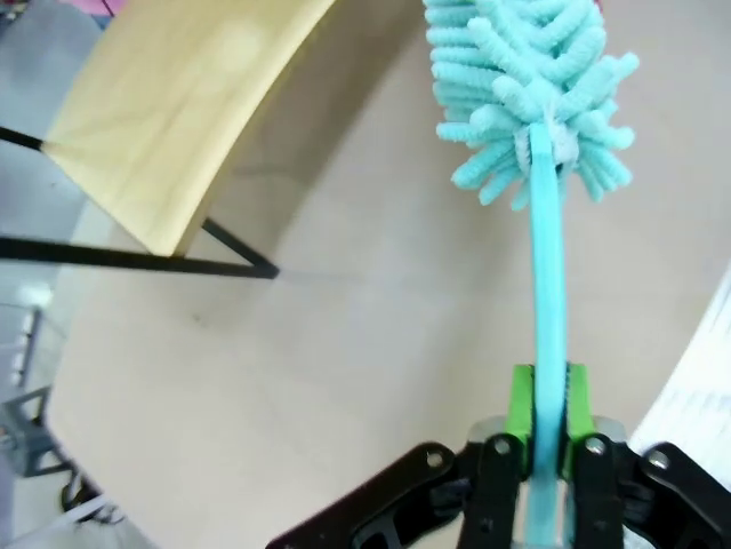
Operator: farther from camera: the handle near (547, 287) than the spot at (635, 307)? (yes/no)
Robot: No.
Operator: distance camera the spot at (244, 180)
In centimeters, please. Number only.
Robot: 39.0
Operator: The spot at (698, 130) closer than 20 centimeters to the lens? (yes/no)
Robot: No.
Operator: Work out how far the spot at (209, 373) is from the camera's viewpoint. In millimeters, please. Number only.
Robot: 396
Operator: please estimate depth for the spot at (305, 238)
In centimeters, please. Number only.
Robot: 38.3
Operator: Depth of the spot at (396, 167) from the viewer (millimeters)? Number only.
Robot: 372
